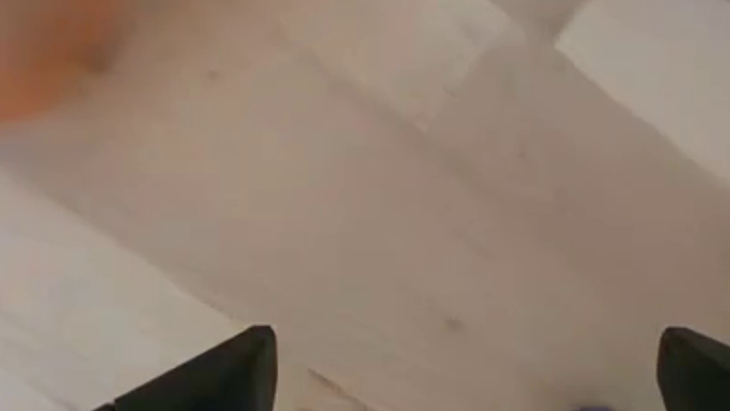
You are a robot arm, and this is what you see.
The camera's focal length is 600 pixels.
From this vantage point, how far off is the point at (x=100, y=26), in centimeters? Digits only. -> 21.2
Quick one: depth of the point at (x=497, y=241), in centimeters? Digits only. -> 20.7
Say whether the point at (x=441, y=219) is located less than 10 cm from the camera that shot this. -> No
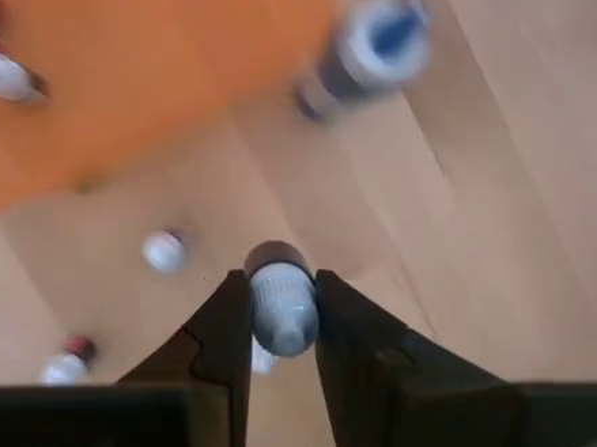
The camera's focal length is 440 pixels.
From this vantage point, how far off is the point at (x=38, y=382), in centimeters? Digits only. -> 23.5
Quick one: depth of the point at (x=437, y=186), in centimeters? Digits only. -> 26.8
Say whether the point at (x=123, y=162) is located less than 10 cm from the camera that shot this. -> No
